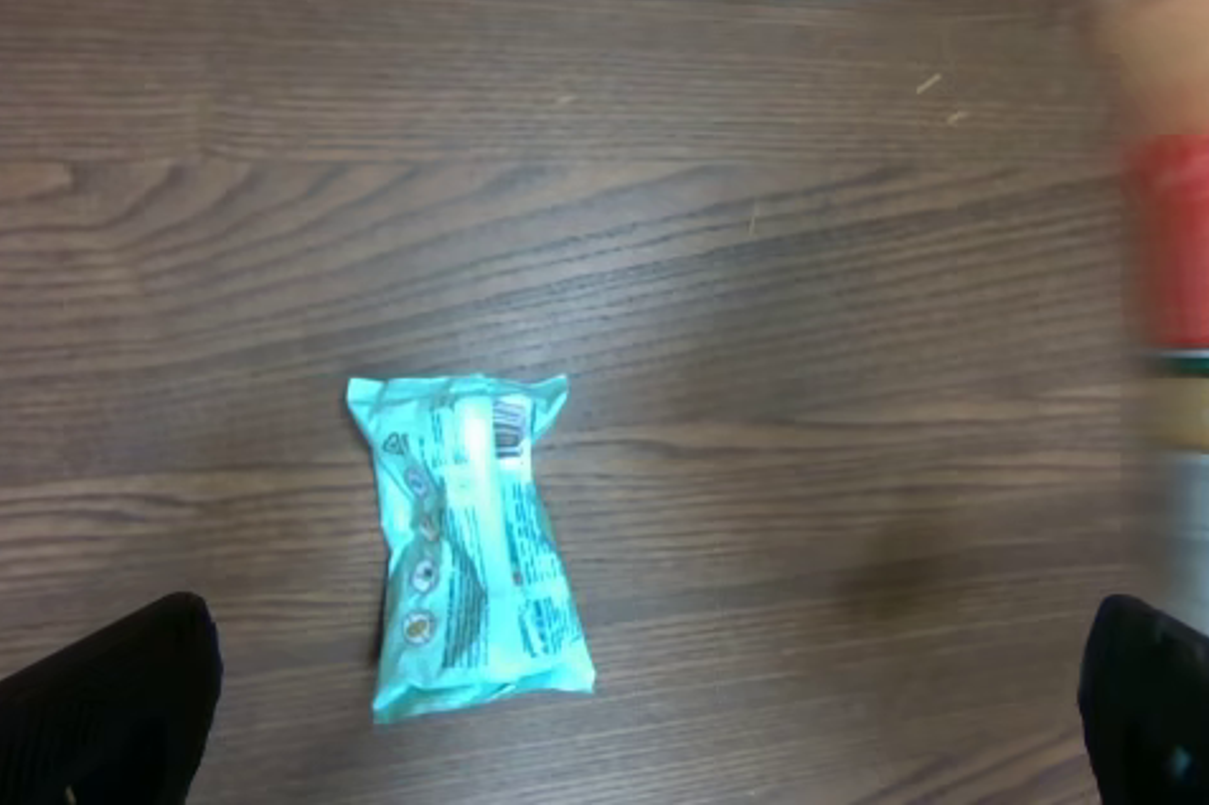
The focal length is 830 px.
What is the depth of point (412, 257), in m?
0.348
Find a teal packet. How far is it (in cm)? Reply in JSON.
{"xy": [483, 625], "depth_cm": 30.5}
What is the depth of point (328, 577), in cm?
32.3
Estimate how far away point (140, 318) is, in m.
0.318
